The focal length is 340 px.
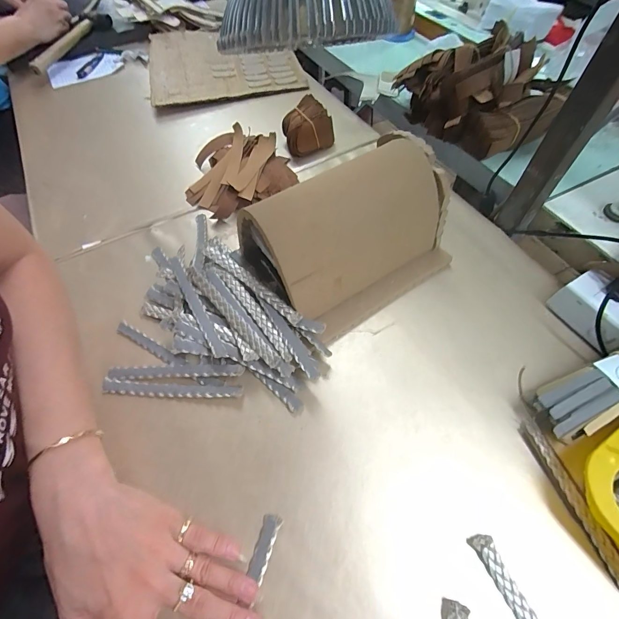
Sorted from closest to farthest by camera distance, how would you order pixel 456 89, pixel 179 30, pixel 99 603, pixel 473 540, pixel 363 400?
pixel 99 603 < pixel 473 540 < pixel 363 400 < pixel 456 89 < pixel 179 30

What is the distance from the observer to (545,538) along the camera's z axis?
26.5cm

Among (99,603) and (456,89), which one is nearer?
(99,603)

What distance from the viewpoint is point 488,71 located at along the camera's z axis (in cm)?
42.1

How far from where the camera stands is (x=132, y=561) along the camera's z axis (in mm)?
233

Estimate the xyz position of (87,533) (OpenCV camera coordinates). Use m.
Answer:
(-0.151, 0.152, 0.235)

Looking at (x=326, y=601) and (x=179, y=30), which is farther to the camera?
(x=179, y=30)

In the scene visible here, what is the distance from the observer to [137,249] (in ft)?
1.420

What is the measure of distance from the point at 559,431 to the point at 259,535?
0.257 meters

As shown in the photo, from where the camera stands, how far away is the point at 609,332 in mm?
331

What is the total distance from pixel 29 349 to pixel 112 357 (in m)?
0.075

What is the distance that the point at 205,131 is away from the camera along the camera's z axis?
57.2 cm

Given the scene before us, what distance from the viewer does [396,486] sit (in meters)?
0.285

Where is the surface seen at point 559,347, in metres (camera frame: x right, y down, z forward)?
(0.255, 0.038, 0.351)

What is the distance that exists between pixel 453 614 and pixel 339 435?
0.465ft

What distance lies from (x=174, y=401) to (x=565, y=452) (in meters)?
0.356

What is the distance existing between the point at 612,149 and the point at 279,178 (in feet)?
1.436

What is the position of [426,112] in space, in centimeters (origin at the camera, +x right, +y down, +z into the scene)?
(16.4, -27.6, 48.3)

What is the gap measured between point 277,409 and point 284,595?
137 mm

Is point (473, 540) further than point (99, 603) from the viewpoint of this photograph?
Yes

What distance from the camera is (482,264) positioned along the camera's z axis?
408 millimetres

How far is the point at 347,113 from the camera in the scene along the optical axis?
1.860 ft

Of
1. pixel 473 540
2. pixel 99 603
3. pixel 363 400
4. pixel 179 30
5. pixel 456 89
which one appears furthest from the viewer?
pixel 179 30
